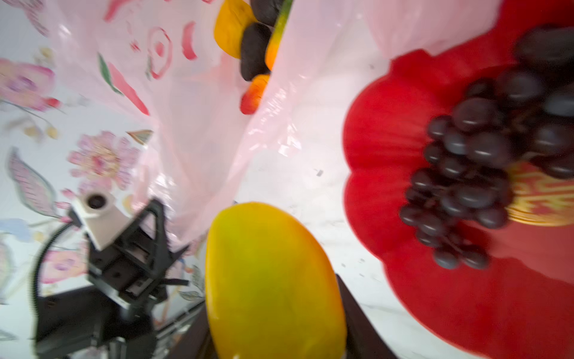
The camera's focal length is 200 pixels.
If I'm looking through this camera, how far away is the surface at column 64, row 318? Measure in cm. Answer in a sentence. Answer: Relative to the camera, the surface at column 64, row 318 sits at a depth of 23.4 centimeters.
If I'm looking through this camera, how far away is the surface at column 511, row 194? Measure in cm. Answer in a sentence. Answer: Relative to the camera, the surface at column 511, row 194 sits at a depth of 13.7 centimeters.
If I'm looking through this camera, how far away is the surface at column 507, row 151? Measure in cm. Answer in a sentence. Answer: Relative to the camera, the surface at column 507, row 151 sits at a depth of 11.4 centimeters.
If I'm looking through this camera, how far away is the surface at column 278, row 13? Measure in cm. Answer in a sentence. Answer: Relative to the camera, the surface at column 278, row 13 sits at a depth of 25.0 centimeters.
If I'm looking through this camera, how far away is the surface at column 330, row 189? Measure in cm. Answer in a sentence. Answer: Relative to the camera, the surface at column 330, row 189 sits at a depth of 29.7 centimeters.
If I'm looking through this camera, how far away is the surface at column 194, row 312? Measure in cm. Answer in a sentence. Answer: Relative to the camera, the surface at column 194, row 312 sits at a depth of 73.5 centimeters.
